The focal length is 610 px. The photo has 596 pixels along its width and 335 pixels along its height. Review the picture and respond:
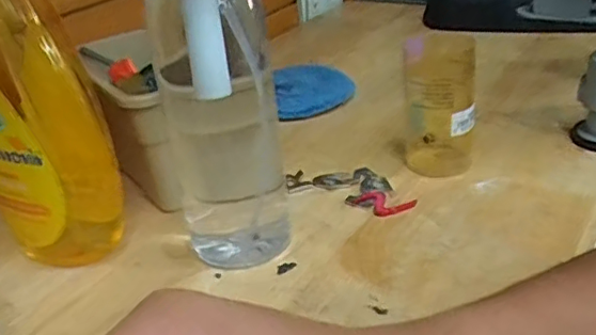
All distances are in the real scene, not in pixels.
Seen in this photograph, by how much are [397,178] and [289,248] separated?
4.38 inches

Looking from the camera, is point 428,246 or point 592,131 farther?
point 592,131

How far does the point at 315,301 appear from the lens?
1.143 ft

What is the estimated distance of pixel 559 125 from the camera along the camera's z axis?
1.679ft

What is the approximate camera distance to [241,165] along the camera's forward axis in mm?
373

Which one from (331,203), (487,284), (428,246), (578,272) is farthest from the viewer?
(331,203)

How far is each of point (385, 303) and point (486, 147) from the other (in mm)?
194

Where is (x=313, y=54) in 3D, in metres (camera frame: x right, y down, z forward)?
(0.019, -0.137, 0.739)

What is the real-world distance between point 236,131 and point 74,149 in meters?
0.115

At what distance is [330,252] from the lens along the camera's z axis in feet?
1.274

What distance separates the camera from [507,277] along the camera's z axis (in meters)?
0.353

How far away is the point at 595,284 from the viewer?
26.2 cm

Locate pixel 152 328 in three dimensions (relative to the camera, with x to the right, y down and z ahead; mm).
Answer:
(-45, 50, 187)

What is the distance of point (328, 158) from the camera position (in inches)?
19.63

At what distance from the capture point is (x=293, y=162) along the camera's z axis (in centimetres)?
49.1

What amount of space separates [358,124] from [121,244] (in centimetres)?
23.9

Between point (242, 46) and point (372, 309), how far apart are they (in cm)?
16.5

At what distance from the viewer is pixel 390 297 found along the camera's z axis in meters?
0.347

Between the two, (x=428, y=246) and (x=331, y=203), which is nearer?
(x=428, y=246)

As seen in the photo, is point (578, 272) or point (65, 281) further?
point (65, 281)

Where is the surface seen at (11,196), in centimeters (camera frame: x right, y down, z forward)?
(-17.9, 1.8, 37.8)

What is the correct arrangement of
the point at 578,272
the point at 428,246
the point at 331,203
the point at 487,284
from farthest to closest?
the point at 331,203, the point at 428,246, the point at 487,284, the point at 578,272

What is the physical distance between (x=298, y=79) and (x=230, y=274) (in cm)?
28.6
